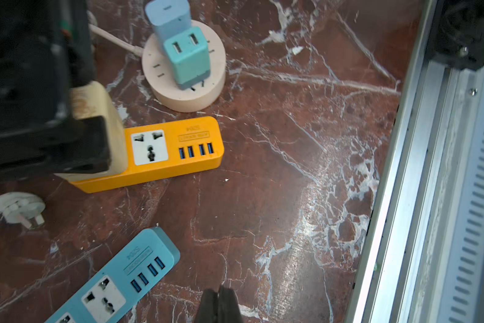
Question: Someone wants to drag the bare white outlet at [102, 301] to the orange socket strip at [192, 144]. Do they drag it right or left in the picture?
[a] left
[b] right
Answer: b

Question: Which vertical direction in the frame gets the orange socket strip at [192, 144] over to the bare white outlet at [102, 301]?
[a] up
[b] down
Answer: b

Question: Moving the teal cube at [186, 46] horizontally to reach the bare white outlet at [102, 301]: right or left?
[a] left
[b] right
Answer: a

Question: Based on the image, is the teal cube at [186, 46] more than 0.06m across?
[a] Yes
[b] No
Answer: b

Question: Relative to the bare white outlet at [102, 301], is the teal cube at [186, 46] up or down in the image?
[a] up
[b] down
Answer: a

